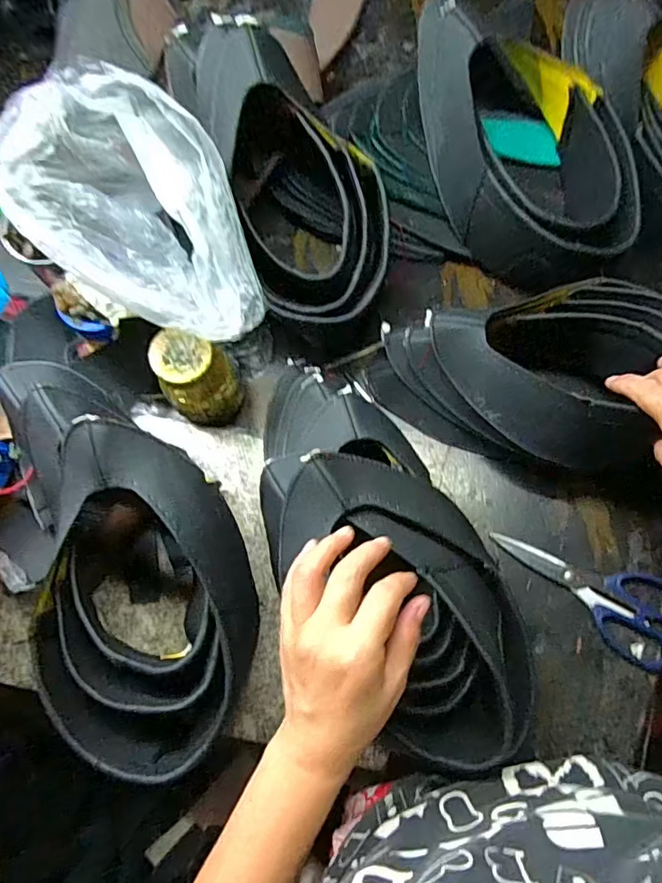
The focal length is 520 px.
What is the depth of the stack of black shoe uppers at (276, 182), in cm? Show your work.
Edge pixels: (213, 13), (362, 345)
Actual span ≈ 35.9 cm
Apparent span = sqrt((362 - 213)^2 + (345 - 13)^2) = 364 px
Depth = focal length * actual span / apparent span = 520 * 35.9 / 364 = 51.3 cm
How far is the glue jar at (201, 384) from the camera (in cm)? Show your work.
Edge pixels: (194, 336), (194, 424)
Actual span ≈ 8.1 cm
Apparent span = 424 - 336 = 88 px
Depth = focal length * actual span / apparent span = 520 * 8.1 / 88 = 47.9 cm
